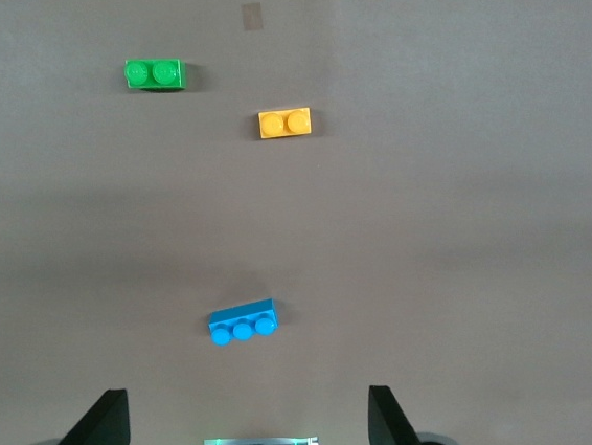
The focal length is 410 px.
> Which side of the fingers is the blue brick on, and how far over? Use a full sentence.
Lining my fingers up with the blue brick takes a sideways move of 0.037 metres to the left.
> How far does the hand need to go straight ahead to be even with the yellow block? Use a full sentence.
The axial distance from the jaws to the yellow block is 0.353 metres.
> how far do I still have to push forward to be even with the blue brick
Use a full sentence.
The fingertips would draw level with the blue brick after a forward move of 0.399 metres.
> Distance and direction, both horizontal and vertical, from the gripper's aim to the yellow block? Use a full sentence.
The horizontal and vertical correction to target the yellow block is 0.020 metres to the right and 0.178 metres up.
